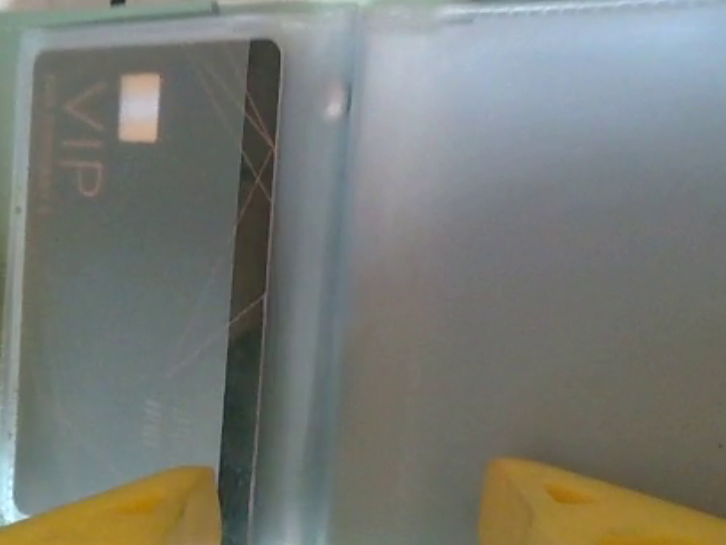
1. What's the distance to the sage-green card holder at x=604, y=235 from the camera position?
3.5 inches
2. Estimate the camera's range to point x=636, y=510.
3.0 inches
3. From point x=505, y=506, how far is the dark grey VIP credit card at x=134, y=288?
2.8 inches
